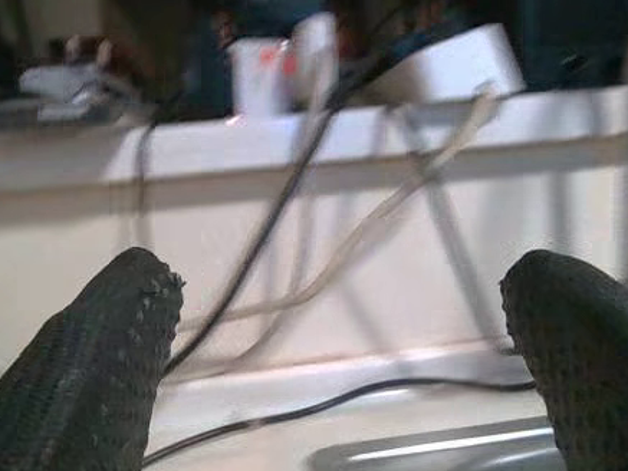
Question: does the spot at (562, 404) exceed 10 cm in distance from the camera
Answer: No

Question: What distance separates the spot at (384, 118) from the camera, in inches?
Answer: Around 17.0 in.

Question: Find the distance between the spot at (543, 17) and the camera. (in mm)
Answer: Around 552 mm.

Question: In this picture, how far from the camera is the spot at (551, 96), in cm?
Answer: 45.2 cm from the camera.

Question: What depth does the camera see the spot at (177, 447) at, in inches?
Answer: Around 17.0 in.

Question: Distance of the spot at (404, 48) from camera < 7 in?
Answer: No

